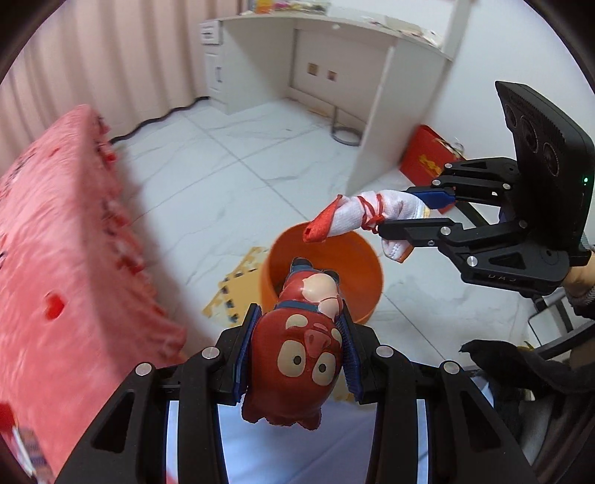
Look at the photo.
Which is closer: the white tiled floor at (223, 168), the red cartoon figurine at (298, 357)?
=> The red cartoon figurine
From this vantage point, how far off is the white desk at (372, 75) in centimeters?
=> 96.3 centimetres
What's the length of the vector from the orange bin at (357, 253) to the red bag at (424, 156) in centimeters?
=> 83.8 centimetres
